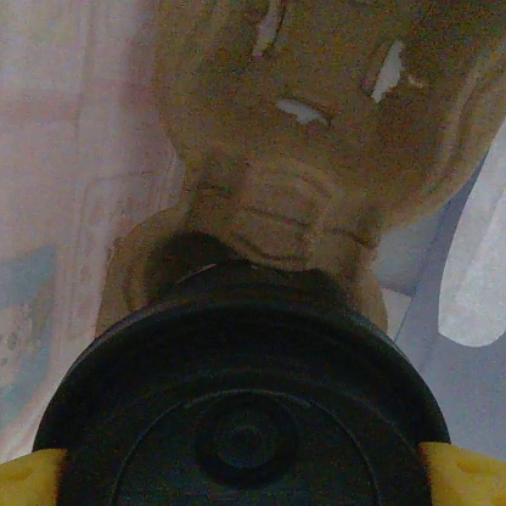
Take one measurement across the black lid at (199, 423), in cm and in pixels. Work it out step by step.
Physical span ≈ 7.4 cm
Endpoints: (41, 423), (443, 423)
Apparent span = 443 − 41 = 402 px
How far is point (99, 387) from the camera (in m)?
0.085
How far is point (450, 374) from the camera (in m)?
0.221
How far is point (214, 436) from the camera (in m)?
0.079
